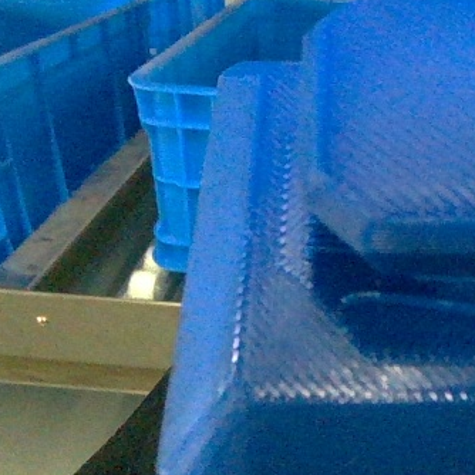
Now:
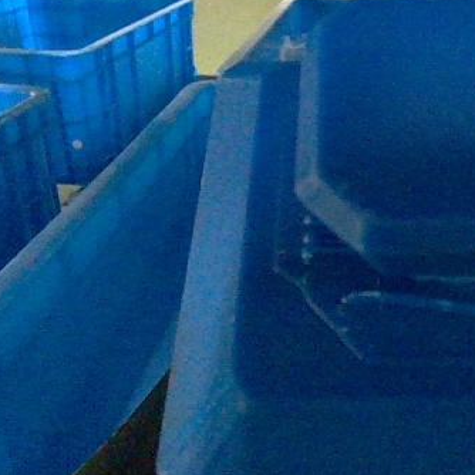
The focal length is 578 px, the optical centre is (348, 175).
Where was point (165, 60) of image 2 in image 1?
[207, 2]
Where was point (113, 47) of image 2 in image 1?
out of view
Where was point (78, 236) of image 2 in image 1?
[201, 45]
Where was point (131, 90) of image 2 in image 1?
[186, 18]
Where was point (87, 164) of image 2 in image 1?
hidden
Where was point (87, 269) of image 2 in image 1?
[203, 67]
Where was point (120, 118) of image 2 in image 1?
[180, 37]
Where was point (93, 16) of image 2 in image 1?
out of view
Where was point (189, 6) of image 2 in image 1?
out of view
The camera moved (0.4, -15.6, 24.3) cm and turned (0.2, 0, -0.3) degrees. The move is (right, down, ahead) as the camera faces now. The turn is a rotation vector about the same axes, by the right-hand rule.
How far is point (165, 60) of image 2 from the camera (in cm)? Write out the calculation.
In image 1: (207, 2)
Lens distortion: small
Without the rotation = (207, 2) rotated by (-0.2, 0, 0.3) degrees = (208, 3)
Shift in y = 3 - 60 = -57 px
Pixels from centre = 3 - 175 = -172 px
Depth = (focal length * move down - pixels from centre * move ahead) / shift = (578 * (-15.6) - (-172) * 24.3) / (-57) = (-9016.8 - (-4179.6)) / (-57) = -4837.2 / (-57) = 84.9 cm
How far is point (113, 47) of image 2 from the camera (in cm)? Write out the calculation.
In image 1: out of view, so can't triangulate
Depth by eye ≈ 68.4 cm
